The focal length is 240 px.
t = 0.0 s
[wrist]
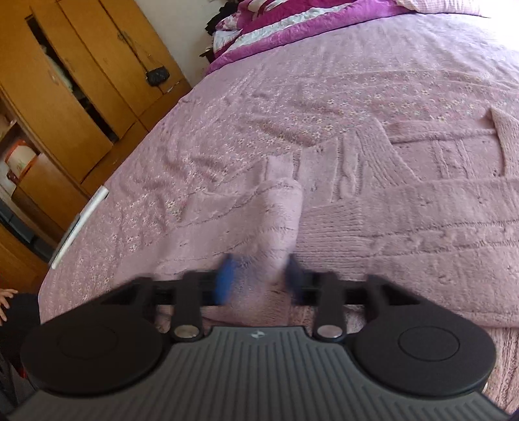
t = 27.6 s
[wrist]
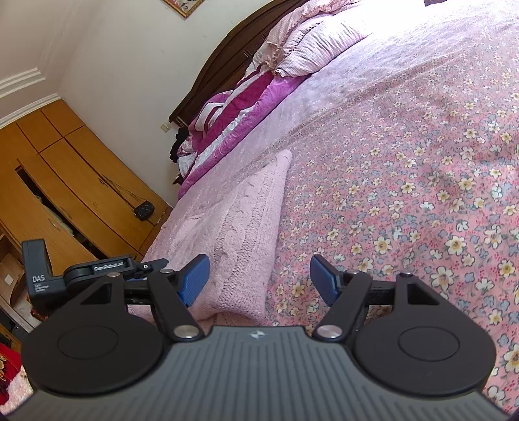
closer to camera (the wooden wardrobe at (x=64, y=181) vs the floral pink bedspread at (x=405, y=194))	floral pink bedspread
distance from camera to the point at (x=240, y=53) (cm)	177
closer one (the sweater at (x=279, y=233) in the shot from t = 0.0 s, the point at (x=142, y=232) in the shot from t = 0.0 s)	sweater at (x=279, y=233) in the shot from t = 0.0 s
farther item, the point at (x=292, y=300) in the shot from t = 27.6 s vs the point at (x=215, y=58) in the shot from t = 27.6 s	point at (x=215, y=58) in the shot from t = 27.6 s
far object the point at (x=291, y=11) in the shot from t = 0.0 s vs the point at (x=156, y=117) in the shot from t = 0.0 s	point at (x=156, y=117) in the shot from t = 0.0 s
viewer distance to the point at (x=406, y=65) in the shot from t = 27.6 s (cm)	31
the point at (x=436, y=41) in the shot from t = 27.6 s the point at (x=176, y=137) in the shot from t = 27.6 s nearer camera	point at (x=436, y=41) in the shot from t = 27.6 s
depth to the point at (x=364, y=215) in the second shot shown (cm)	17
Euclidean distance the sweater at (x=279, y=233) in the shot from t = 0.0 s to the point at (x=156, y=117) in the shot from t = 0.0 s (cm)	227
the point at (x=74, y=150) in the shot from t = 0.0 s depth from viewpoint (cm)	136
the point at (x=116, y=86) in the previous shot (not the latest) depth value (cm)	165
